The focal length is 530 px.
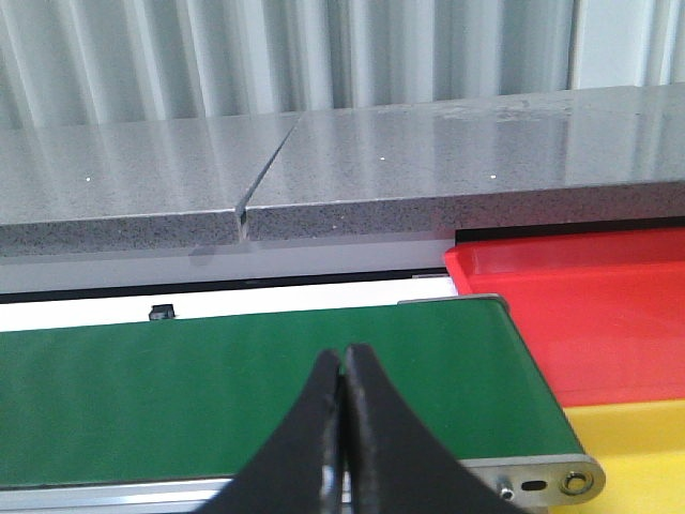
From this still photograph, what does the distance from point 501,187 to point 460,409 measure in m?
0.305

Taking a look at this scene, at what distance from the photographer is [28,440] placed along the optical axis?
28.8cm

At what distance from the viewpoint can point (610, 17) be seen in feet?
3.342

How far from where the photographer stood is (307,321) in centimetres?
37.3

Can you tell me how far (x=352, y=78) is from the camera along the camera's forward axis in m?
1.117

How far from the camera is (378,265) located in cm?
56.9

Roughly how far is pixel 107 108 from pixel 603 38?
1.023 metres

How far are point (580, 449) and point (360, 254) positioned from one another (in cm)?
33.6

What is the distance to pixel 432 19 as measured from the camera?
3.444ft

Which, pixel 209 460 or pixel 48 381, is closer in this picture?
pixel 209 460

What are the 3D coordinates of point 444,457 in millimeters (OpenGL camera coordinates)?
(14, -29, -72)

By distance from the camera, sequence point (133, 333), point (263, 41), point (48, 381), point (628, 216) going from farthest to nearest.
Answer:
point (263, 41)
point (628, 216)
point (133, 333)
point (48, 381)

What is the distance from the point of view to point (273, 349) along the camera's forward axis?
347 mm

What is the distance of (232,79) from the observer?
1137 millimetres

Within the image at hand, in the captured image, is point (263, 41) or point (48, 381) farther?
point (263, 41)

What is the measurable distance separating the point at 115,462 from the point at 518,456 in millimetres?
199

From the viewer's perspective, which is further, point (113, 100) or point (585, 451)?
point (113, 100)

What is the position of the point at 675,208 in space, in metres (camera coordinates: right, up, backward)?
(0.331, 0.036, -0.523)

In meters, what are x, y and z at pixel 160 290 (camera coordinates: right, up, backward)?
(-0.200, -0.051, -0.589)

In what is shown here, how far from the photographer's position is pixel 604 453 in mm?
331

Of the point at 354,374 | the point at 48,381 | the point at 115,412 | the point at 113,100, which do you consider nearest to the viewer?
the point at 354,374

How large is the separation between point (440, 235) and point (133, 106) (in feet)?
2.856

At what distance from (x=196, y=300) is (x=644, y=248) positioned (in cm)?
46.7
